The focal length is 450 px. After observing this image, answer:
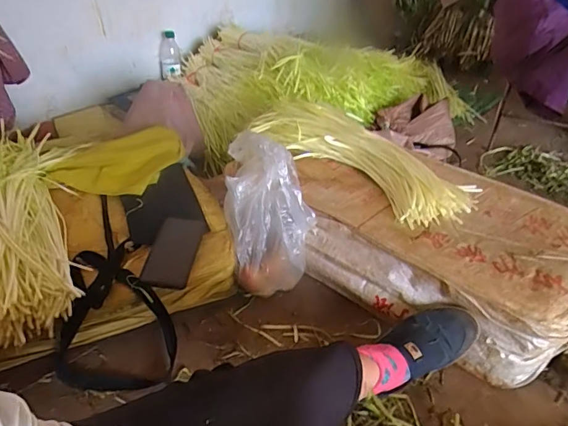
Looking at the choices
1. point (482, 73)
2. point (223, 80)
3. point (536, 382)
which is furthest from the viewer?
point (482, 73)

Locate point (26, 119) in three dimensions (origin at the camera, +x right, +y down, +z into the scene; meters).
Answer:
(-0.719, -0.262, 1.222)

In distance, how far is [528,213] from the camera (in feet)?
2.74

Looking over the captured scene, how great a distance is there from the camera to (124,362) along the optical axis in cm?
75.4

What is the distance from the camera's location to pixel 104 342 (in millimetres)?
738

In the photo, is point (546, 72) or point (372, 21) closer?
point (546, 72)

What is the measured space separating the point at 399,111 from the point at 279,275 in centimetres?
68.5

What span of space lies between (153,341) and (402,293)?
43.3cm

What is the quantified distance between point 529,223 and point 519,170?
469 millimetres

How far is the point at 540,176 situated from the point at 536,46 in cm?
34.2

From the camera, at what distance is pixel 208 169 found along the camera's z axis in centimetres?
113.0

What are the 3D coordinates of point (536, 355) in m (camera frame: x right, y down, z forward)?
(0.374, 0.212, 0.681)

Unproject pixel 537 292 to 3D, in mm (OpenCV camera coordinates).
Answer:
(368, 116, 667)

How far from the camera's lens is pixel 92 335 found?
716mm

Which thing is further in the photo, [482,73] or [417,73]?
[482,73]

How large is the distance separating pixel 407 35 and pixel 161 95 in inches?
49.20

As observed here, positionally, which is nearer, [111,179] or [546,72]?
[111,179]

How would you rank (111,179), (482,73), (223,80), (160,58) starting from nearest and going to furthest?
(111,179) → (223,80) → (160,58) → (482,73)

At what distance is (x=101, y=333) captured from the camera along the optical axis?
2.375 ft

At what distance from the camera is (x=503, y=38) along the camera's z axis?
113.3 centimetres

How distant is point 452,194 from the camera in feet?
2.69

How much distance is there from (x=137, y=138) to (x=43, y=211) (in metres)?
0.22

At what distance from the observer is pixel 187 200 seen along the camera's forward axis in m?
0.85
